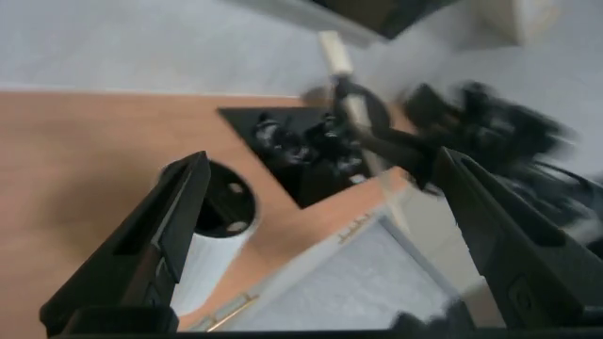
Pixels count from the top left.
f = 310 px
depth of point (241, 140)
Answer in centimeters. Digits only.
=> 89.0
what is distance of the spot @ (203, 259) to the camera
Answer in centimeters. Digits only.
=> 38.4
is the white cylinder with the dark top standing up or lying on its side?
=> standing up
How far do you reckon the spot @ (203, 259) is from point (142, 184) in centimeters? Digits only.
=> 29.0
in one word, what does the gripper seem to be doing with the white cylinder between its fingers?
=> grasping
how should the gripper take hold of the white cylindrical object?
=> gently around its sides
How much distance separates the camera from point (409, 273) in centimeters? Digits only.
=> 220.6
